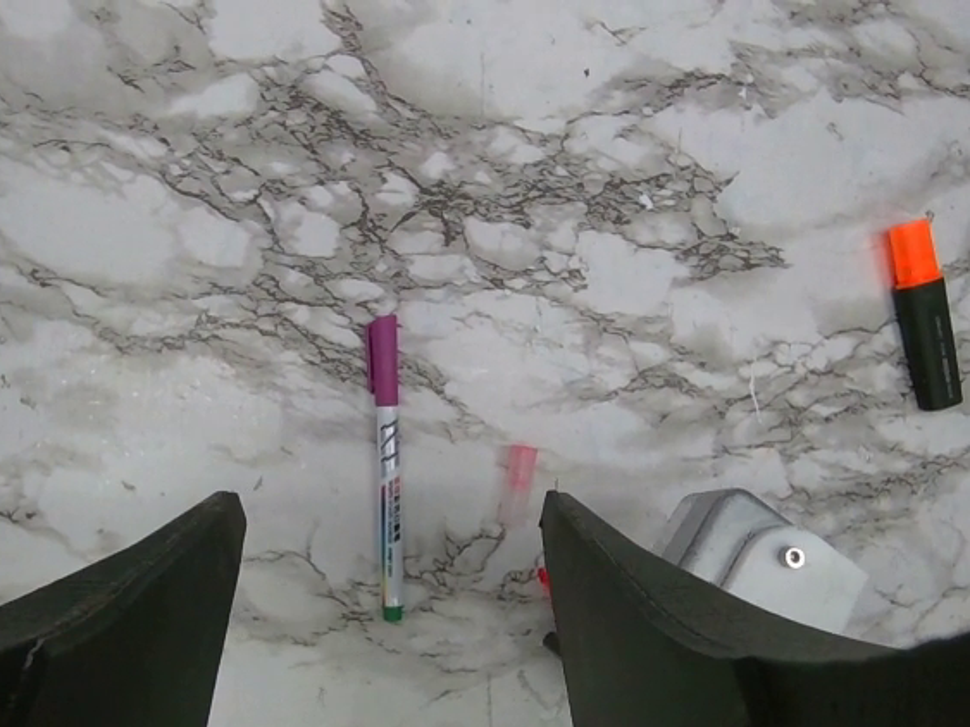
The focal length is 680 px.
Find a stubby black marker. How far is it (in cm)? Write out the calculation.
Position in the image: (932, 345)
Opposite edges: (903, 224), (943, 409)
Apparent size = sqrt((943 - 903)^2 + (409 - 224)^2) = 189 px
Actual size ≈ 10.8 cm
Depth = focal length * actual size / apparent size = 680 * 10.8 / 189 = 38.9 cm
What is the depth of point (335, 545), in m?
0.316
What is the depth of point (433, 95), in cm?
32.5
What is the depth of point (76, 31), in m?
0.289
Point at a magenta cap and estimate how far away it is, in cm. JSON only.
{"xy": [381, 354], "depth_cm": 31.0}
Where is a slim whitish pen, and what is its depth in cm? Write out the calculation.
Position in the image: (386, 500)
Opposite edges: (381, 318), (390, 621)
Apparent size = sqrt((390 - 381)^2 + (621 - 318)^2) = 303 px
Actual size ≈ 14.0 cm
Depth = focal length * actual size / apparent size = 680 * 14.0 / 303 = 31.4 cm
